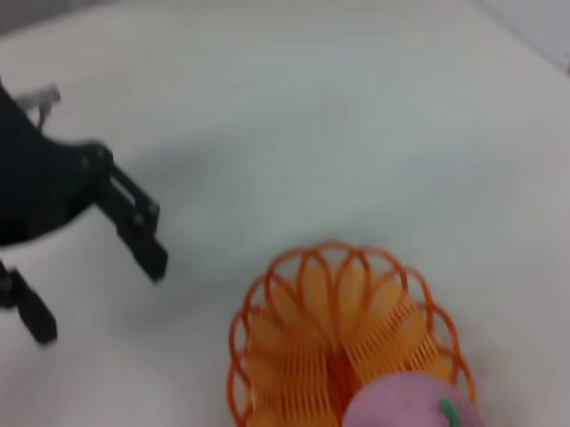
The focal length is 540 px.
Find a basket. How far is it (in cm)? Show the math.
Location: (333, 320)
Edges: (229, 353), (446, 313)
Size in the image = √((446 − 229)² + (353 − 313)²) = 221 px
Actual size ≈ 13.7 cm
Depth = focal length × actual size / size in the image = 540 × 13.7 / 221 = 33.5 cm
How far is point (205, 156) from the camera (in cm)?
47.4
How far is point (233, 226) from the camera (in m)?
0.418
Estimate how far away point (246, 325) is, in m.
0.329
